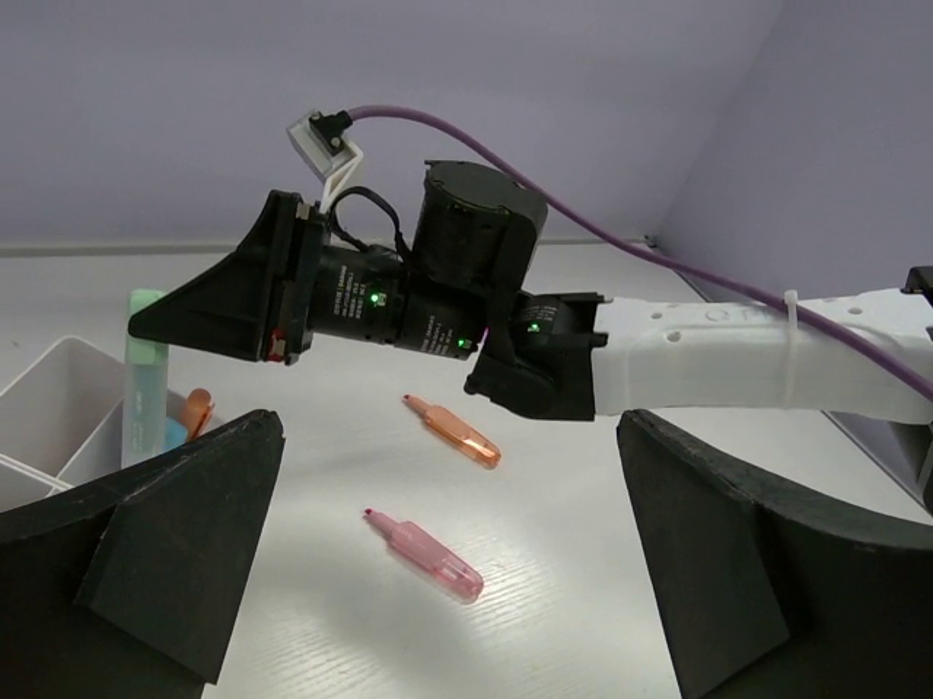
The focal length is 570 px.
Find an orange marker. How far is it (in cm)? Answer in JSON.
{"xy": [455, 434], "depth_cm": 56.6}
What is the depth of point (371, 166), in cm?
75.7
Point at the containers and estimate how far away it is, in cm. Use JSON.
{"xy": [56, 391], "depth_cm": 36.9}
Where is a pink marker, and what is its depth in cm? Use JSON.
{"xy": [426, 557], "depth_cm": 46.2}
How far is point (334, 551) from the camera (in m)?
0.455
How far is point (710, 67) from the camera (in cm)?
87.2
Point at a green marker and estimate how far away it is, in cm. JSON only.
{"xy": [142, 382], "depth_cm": 33.0}
